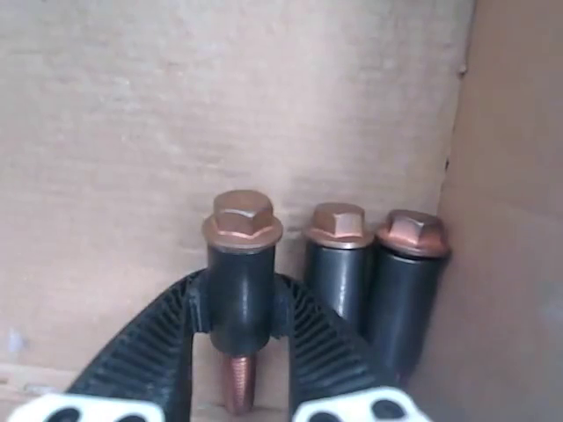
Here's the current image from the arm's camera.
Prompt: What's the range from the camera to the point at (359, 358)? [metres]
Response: 0.088 m

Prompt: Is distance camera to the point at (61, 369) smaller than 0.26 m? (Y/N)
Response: Y

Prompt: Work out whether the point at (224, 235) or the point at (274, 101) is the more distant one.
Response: the point at (274, 101)

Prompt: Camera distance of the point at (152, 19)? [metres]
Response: 0.123 m

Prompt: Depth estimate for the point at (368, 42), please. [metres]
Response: 0.121 m

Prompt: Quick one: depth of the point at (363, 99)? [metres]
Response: 0.123 m

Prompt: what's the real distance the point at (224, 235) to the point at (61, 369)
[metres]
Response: 0.093 m

